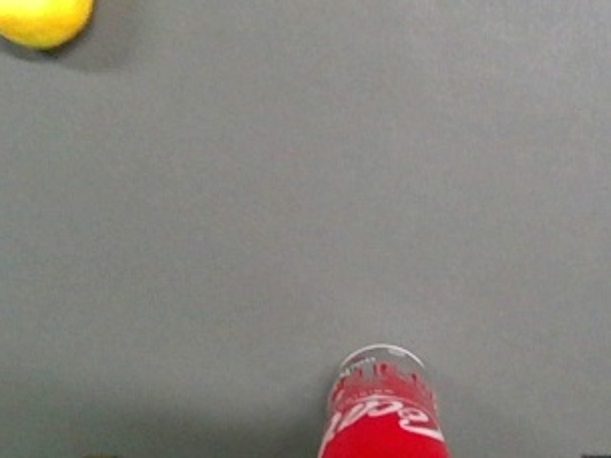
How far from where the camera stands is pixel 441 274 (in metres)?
0.384

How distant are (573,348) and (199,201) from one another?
7.93 inches

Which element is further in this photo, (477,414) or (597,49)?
(477,414)

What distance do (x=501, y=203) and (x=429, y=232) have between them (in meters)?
0.039

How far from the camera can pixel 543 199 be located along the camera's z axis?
376 mm

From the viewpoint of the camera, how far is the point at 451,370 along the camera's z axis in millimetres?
388

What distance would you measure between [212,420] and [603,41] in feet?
0.895

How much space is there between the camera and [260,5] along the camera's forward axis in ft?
1.237

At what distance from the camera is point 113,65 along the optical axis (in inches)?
15.20

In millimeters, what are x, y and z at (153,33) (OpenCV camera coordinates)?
(-73, -95, 383)

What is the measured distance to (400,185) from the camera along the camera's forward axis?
0.381 meters

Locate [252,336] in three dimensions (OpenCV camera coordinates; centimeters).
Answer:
(-2.6, 5.3, 39.5)

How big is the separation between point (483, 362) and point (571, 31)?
17.1cm

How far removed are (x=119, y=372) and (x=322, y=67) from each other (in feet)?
0.600

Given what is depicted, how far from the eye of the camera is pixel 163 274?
0.395 meters

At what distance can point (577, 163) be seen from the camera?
0.373 m

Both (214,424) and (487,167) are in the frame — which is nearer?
(487,167)

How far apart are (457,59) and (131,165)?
168 millimetres

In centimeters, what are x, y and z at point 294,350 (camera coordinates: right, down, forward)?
(-0.5, 6.1, 39.4)

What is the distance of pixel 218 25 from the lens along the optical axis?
14.95 inches

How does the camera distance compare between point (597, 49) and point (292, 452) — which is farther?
point (292, 452)
